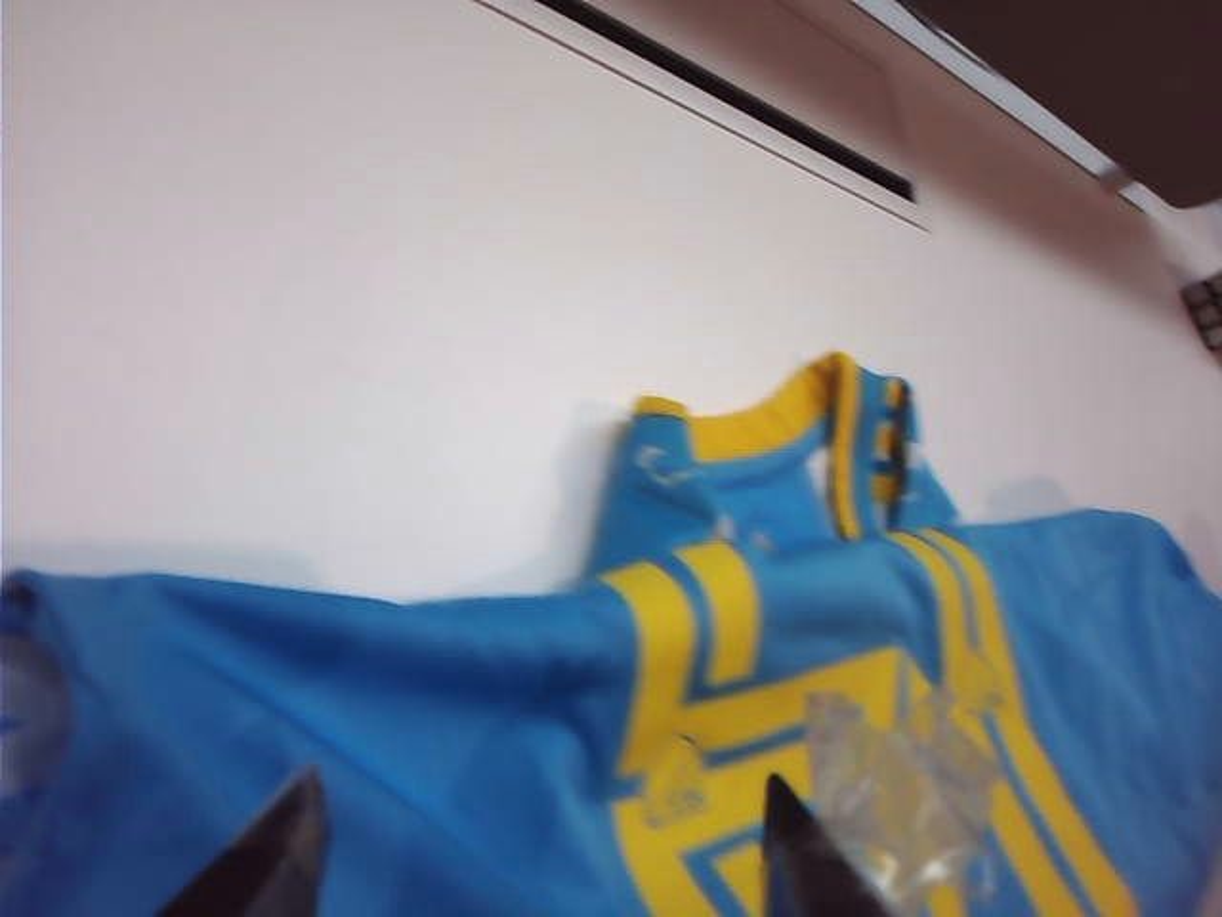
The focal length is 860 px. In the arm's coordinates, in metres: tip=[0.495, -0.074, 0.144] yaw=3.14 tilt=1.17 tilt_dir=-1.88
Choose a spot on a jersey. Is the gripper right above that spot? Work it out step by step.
Jersey: at (804, 469)
Where the gripper would land: (258, 888)
Gap right in the image ≈ 0.154 m
Gap up in the image ≈ 0.146 m
Image right, in the arm's axes = (cos(yaw), sin(yaw)) = (cos(3.14), sin(3.14)) = (-1.000, 0.002)
Image up, in the arm's axes = (-sin(yaw), cos(yaw)) = (-0.002, -1.000)
Move = gap right · image right + gap up · image up = 0.154 · (-1.000, 0.002) + 0.146 · (-0.002, -1.000) = (-0.154, -0.146) m
Target = tip + move = (0.495, -0.074) + (-0.154, -0.146) = (0.341, -0.220) m
Length of the move = √((-0.154)² + (-0.146)²) = 0.212 m
Lined up (within 0.02 m)? 0.212 ≥ 0.02, so no
